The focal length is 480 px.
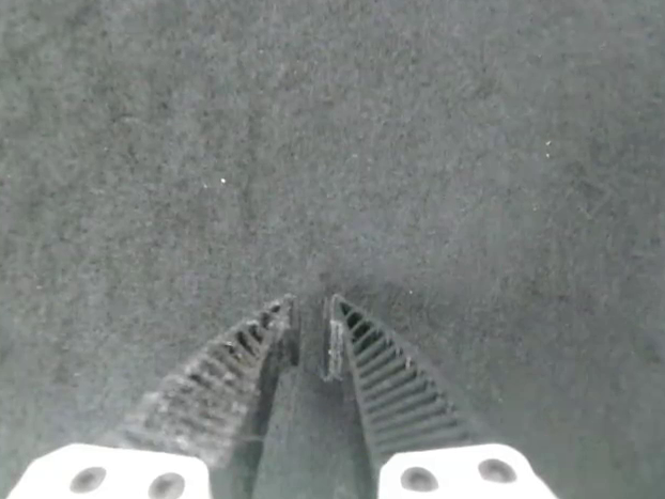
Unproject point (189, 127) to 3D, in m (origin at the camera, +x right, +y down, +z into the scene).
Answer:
(-0.040, -0.034, 0.136)

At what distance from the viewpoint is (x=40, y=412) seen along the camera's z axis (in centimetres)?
13.0

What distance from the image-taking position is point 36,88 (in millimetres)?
136

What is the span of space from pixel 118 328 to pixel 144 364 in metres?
0.012

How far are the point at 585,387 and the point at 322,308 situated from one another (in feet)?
0.246

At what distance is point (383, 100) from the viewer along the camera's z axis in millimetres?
138

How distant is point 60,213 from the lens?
0.438 ft

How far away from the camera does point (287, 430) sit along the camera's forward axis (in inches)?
5.21

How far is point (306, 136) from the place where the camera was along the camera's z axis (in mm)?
137

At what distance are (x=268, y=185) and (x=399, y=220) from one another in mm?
38

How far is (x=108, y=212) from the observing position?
134 millimetres

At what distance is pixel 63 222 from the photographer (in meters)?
0.133

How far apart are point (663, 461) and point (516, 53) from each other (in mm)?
121

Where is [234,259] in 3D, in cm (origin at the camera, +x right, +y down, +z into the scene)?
(-2.7, 0.3, 13.4)

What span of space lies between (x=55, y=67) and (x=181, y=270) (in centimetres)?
6.8

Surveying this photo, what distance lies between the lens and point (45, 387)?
13.1cm

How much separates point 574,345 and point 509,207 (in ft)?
0.137

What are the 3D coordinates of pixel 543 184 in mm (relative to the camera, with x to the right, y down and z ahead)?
(60, -18, 138)
